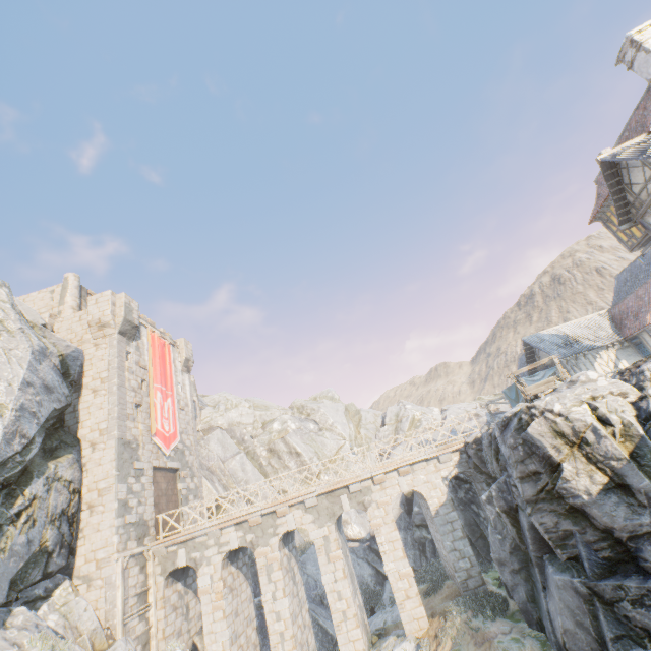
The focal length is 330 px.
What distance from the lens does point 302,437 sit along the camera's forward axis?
3550 centimetres

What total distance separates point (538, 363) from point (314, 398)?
116ft

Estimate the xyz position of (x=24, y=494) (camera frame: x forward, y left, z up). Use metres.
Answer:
(12.12, 11.20, -6.31)

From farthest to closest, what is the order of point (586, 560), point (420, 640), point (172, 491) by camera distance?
point (172, 491) > point (420, 640) > point (586, 560)

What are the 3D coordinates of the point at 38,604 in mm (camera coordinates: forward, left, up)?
(12461, 11001, -10689)

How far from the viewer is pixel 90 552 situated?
49.4 ft

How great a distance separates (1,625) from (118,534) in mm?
5192

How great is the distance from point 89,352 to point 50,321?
383 cm

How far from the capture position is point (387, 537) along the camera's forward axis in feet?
52.1

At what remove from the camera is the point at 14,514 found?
11406 millimetres

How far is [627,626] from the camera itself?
794 centimetres

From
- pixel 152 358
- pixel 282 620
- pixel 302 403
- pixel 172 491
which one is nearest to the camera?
pixel 282 620

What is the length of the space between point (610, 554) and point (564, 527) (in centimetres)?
113

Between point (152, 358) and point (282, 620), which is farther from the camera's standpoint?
point (152, 358)

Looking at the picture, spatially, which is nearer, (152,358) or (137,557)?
(137,557)

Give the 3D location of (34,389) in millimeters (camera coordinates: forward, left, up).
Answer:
(13539, 12122, -2644)

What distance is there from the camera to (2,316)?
46.2 ft

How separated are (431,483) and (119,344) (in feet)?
64.4

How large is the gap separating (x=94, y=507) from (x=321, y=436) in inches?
922

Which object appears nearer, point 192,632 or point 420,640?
point 420,640

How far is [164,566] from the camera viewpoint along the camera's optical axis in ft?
54.5

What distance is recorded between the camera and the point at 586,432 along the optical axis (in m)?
8.77

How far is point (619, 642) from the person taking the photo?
800cm
